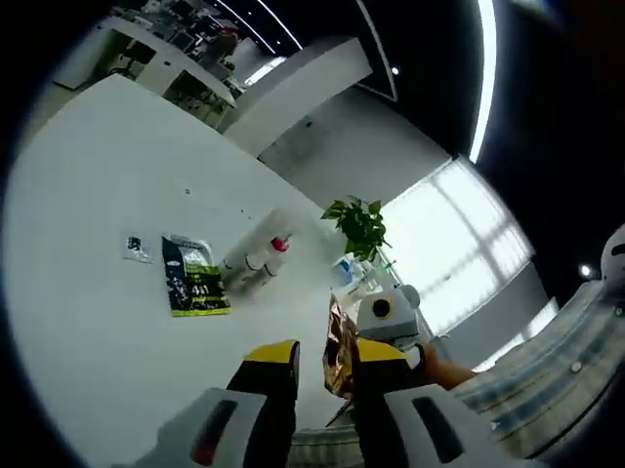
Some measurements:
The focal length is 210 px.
In this picture, how far from the camera is the potted plant at pixel (x=359, y=223), in m?
Answer:
~1.00 metres
Compute the depth of the lime-green label at pixel (x=194, y=289) in camera coordinates. Give it in m.
Answer:
~0.29 metres
What's the depth of pixel (x=430, y=169) in this frame, in m?
Answer:
~2.28 metres
Can you see whether pixel (x=328, y=181) or pixel (x=490, y=193) is farther from the camera?
Answer:
pixel (x=328, y=181)
Find the depth of pixel (x=318, y=237). Give it in m.
Answer:
~1.12 metres
Say which is nearer to the lens: pixel (x=338, y=258) or pixel (x=428, y=185).
Answer:
pixel (x=338, y=258)
Tell me how far into the scene pixel (x=466, y=231) sits, measured from the camera. Give it in m.
Answer:
~2.02 metres
Measure the straight-line distance from the potted plant at pixel (x=359, y=223) to the lime-green label at pixel (x=194, y=289). Give it in m.
Answer:
~0.84 metres
